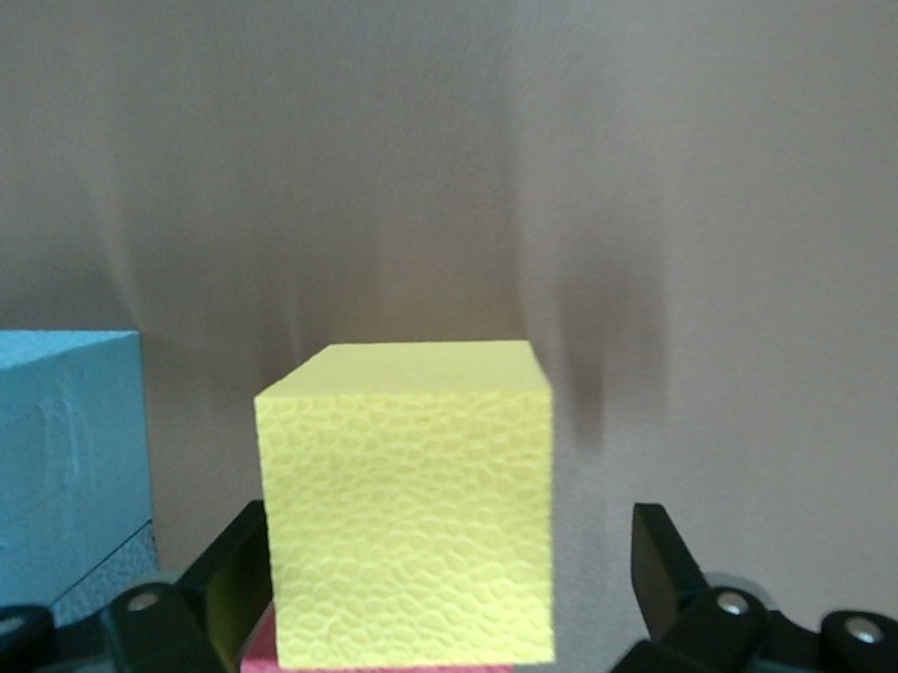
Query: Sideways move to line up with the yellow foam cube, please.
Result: Left by 0.007 m.
